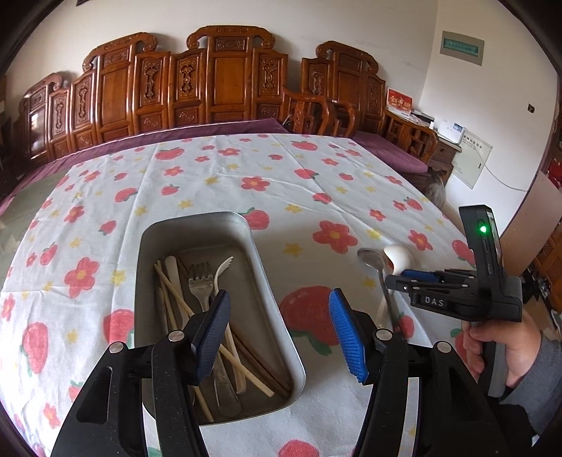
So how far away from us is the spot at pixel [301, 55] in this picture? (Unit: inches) Around 39.8 inches.
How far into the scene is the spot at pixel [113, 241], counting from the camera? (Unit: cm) It's 25.4 centimetres away.
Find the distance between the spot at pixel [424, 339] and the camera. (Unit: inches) It's roughly 8.1 inches from the lens.
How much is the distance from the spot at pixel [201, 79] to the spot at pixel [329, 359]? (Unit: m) Straight line: 1.344 metres.
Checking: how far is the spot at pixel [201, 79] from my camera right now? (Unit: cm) 91.1 centimetres.
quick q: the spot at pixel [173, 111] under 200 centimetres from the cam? Yes.
